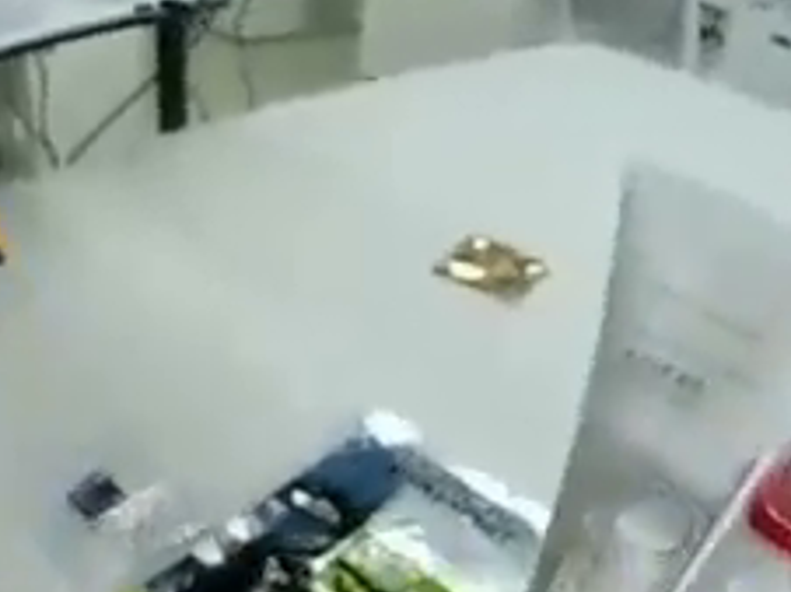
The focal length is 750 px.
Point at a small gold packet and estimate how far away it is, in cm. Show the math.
Pixel: (491, 267)
Edges: (450, 250), (538, 285)
Size in the image = √((538 − 450)² + (285 − 250)²) = 95 px
Real size ≈ 6.6 cm
Depth = focal length × real size ÷ size in the image = 750 × 6.6 ÷ 95 = 52.1 cm
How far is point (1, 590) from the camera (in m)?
0.257
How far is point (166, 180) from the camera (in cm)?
58.0
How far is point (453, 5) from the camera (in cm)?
268.8
